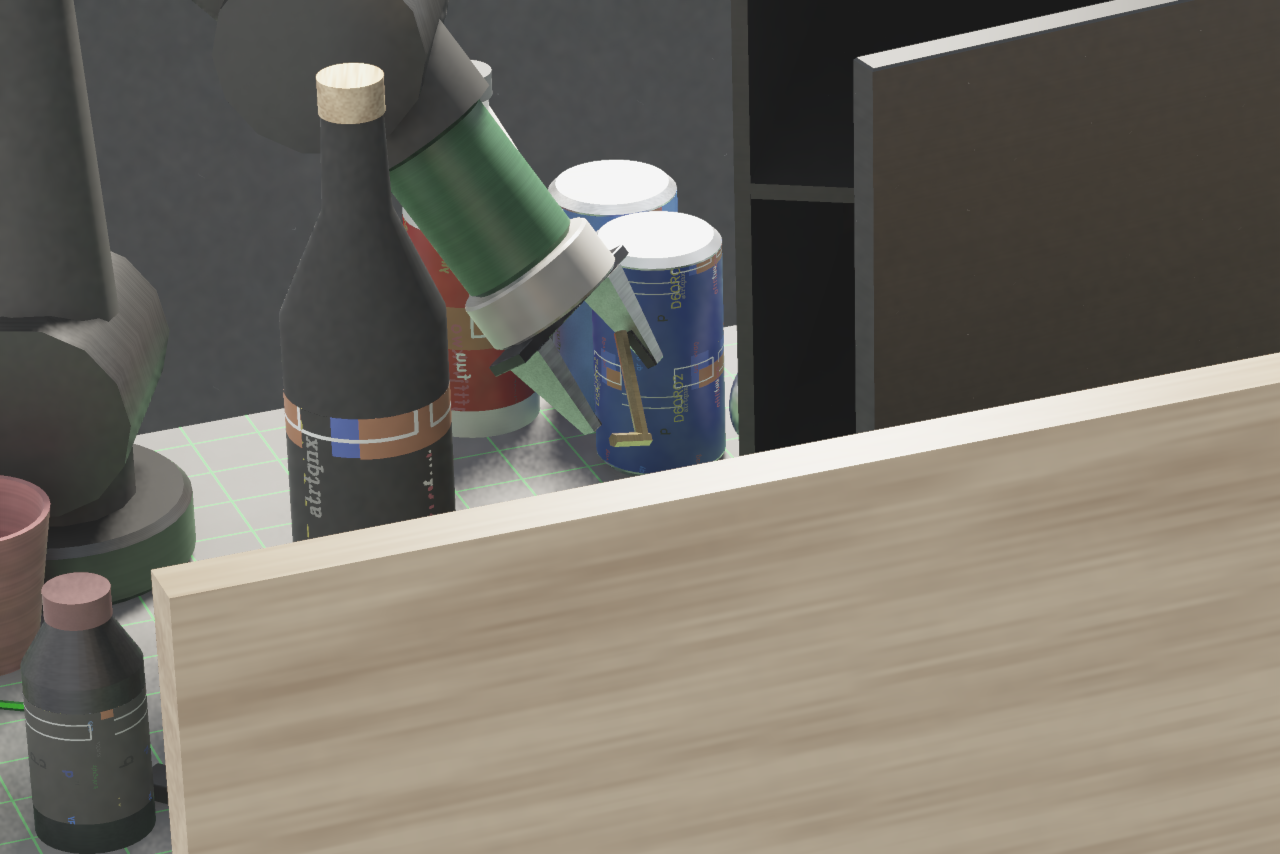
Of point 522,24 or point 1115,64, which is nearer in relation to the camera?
point 1115,64

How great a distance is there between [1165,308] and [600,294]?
551mm

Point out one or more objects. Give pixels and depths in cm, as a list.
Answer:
- bottle (363, 339): 225.1 cm
- hex key (632, 397): 241.8 cm

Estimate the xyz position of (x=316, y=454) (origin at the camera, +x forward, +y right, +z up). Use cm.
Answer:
(228.2, -14.6, -1.2)

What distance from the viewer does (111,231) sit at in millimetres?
2923

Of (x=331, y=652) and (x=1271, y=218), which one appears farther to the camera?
(x=1271, y=218)

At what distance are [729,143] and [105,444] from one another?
29.36 inches

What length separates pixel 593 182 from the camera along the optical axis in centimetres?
257.6

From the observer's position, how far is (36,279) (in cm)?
237.7

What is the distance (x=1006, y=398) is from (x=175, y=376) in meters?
1.152

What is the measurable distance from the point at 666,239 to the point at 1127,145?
2.129ft

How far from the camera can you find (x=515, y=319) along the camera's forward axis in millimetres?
2374

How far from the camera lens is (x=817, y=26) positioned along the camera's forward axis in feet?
7.422

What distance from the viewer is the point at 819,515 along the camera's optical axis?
1567 millimetres

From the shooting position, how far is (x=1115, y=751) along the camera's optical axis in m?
1.646

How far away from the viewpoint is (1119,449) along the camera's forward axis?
62.92 inches

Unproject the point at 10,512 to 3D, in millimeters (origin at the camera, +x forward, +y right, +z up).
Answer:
(2393, -299, -41)
